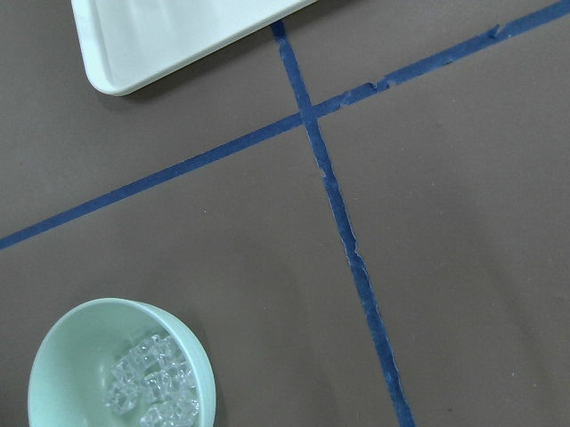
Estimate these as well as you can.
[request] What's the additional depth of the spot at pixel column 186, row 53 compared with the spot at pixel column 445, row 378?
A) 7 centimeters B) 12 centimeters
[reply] A
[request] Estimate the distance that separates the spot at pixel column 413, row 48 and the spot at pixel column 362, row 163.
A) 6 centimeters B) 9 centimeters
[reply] B
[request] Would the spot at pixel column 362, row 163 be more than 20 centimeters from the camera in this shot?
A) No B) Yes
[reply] B
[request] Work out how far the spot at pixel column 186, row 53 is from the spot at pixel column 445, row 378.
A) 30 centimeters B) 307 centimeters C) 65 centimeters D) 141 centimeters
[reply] A
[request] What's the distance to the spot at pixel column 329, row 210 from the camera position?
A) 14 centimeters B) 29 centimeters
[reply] B
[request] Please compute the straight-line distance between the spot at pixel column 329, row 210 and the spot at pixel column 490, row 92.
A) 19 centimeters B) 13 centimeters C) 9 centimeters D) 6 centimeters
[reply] B
